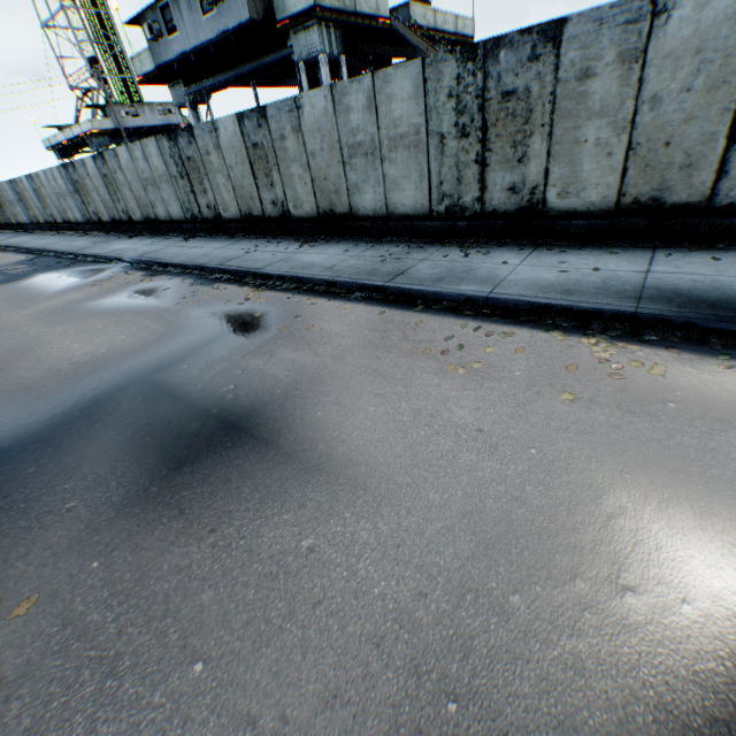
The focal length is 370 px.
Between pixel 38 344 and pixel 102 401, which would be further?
pixel 38 344

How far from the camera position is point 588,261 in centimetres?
620

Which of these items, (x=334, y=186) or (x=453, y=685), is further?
(x=334, y=186)

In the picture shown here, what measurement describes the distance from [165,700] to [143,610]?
629 millimetres

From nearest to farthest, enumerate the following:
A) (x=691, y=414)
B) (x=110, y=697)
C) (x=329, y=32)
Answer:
(x=110, y=697)
(x=691, y=414)
(x=329, y=32)

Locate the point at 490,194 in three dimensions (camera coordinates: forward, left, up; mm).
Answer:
(7664, -2551, 3605)

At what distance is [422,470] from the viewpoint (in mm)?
3150

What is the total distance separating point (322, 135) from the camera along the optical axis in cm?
928

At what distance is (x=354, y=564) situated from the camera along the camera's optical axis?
2.54 meters

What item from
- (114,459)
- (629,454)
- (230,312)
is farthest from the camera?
(230,312)

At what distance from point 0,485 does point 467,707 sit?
4.70 metres

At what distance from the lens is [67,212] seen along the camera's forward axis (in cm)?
2197

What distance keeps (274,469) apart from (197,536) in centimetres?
80

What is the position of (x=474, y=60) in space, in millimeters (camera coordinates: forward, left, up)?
(6691, -1934, 5594)

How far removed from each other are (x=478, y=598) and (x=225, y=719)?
1.52 meters

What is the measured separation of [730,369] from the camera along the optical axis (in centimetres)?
369

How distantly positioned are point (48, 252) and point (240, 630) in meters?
22.6

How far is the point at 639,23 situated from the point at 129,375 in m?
9.06

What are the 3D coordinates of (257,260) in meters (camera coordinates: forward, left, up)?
(9.66, 2.91, 2.82)

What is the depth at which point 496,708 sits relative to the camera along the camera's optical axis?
1814 mm

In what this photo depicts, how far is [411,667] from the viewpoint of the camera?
2.00 meters

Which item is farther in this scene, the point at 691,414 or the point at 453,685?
the point at 691,414

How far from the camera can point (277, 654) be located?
214 centimetres
